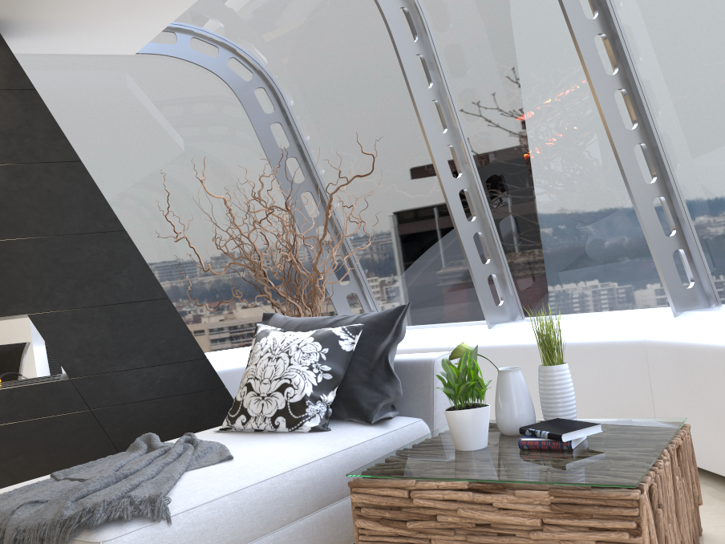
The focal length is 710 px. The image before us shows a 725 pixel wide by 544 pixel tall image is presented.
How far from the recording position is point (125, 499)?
7.39ft

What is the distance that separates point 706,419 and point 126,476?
244 cm

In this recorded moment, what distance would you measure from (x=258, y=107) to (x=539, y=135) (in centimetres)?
239

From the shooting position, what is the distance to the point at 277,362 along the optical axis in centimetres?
334

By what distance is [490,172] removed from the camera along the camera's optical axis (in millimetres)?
4532

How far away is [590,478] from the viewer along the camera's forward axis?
2033 millimetres

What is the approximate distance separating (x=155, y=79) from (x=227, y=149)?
2.41 ft

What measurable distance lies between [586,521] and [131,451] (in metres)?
1.89

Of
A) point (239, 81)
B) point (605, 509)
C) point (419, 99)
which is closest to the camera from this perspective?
point (605, 509)

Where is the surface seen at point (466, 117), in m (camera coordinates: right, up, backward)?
(0.66, 0.98, -4.51)

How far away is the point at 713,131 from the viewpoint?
3293 millimetres

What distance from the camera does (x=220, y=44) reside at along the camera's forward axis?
553cm

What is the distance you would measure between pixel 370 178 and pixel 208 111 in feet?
4.50

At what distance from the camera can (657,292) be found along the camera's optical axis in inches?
159

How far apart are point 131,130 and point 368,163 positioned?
177 cm

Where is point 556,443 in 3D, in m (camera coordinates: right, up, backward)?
(0.66, -0.58, -2.40)

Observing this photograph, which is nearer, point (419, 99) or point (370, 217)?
point (419, 99)

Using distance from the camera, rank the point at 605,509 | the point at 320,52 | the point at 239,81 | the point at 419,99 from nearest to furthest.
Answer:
the point at 605,509 < the point at 419,99 < the point at 320,52 < the point at 239,81

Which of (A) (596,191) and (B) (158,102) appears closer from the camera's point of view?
(A) (596,191)

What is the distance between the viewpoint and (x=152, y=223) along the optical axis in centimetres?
527

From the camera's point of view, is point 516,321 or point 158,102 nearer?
point 516,321

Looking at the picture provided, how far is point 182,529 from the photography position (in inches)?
88.6

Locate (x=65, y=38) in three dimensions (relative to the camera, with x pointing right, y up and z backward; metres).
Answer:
(-1.91, 1.50, -4.55)
